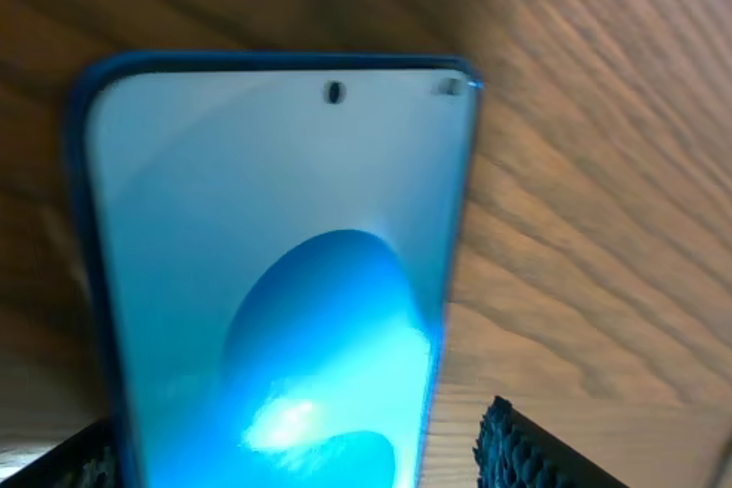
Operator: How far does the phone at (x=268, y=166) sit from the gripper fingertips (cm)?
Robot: About 5.3 centimetres.
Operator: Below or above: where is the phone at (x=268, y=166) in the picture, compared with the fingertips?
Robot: Above.
